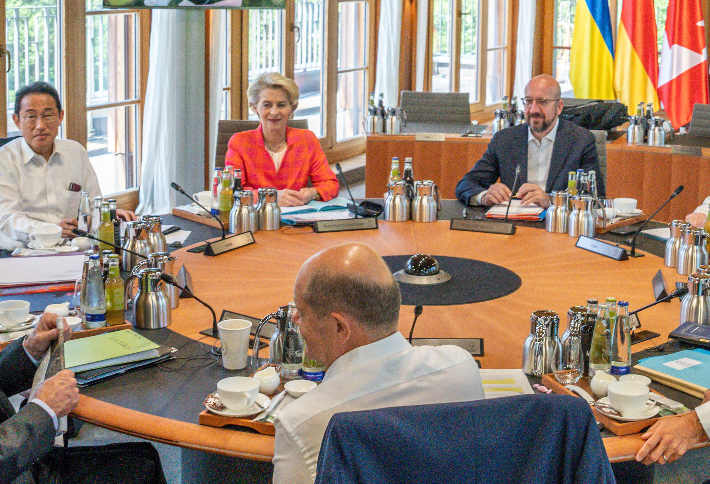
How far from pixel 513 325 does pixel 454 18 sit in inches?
265

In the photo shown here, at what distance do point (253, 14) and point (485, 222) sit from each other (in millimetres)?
3950

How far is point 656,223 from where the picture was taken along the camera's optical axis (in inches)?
187

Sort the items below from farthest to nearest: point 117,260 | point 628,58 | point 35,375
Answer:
point 628,58 → point 117,260 → point 35,375

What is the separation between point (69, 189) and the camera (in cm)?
452

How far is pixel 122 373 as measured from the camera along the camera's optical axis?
2.87 meters

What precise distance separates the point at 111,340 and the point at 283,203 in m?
1.87

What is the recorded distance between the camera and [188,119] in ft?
24.1

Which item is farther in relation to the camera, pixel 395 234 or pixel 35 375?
pixel 395 234

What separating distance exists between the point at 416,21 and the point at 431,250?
5.22 m

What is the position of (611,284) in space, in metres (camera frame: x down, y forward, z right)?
(0.14, 3.66, 0.83)

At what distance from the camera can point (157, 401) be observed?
2.69 metres

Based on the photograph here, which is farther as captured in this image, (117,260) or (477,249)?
(477,249)

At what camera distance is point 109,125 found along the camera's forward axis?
23.7 ft

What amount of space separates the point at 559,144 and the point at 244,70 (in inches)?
128

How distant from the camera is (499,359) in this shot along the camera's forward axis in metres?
2.97

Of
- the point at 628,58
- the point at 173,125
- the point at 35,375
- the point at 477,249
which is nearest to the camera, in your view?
the point at 35,375

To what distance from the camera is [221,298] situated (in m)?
3.51

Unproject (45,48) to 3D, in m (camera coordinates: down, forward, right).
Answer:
(-1.12, 6.66, -1.78)

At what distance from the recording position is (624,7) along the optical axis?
9.24 metres

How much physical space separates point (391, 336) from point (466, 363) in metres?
0.16

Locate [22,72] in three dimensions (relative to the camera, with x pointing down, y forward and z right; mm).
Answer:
(-958, 6516, -1878)

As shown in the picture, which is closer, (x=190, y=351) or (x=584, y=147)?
(x=190, y=351)
